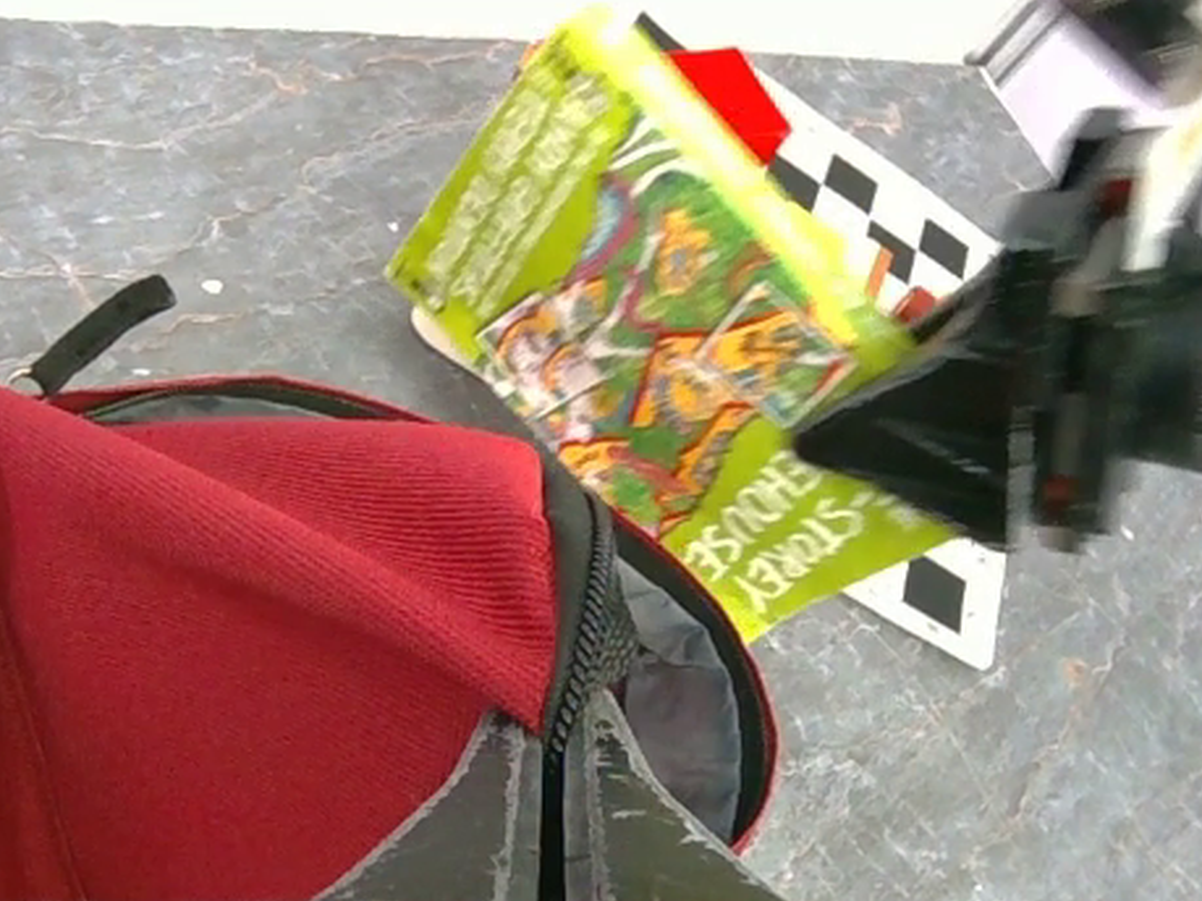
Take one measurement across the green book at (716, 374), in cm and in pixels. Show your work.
Actual span ≈ 19.6 cm
Edges: (484, 127), (893, 562)
Span in pixels = √((893 - 484)² + (562 - 127)²) = 597 px
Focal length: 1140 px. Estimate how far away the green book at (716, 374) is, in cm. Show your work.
Depth = focal length · actual span / span in pixels = 1140 · 19.6 / 597 = 37.4 cm
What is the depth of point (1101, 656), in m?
0.623
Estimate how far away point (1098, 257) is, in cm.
25.4
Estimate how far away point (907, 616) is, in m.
0.569
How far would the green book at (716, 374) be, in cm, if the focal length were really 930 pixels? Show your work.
Depth = focal length · actual span / span in pixels = 930 · 19.6 / 597 = 30.5 cm
